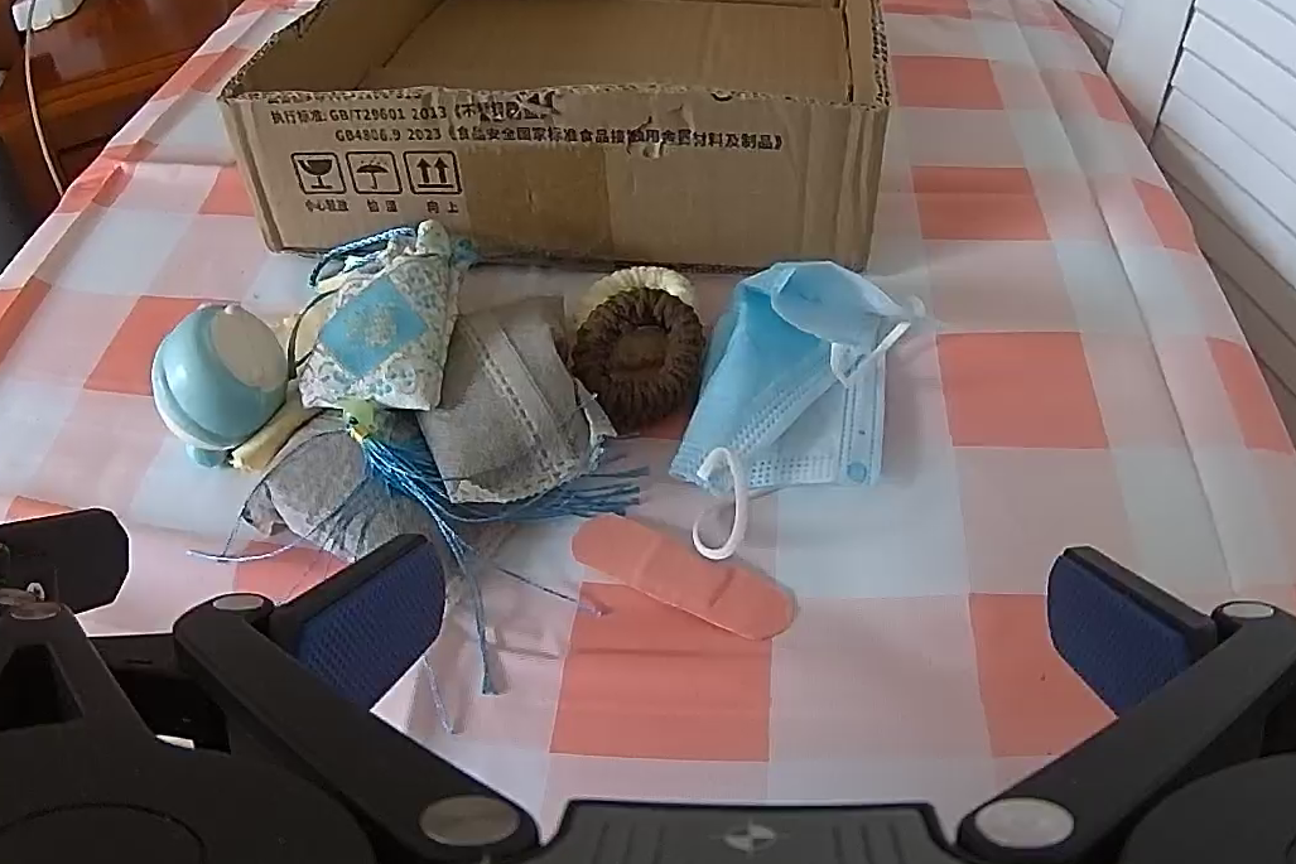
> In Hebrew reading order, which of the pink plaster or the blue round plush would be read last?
the blue round plush
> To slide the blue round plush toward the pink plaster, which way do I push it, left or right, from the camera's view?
right
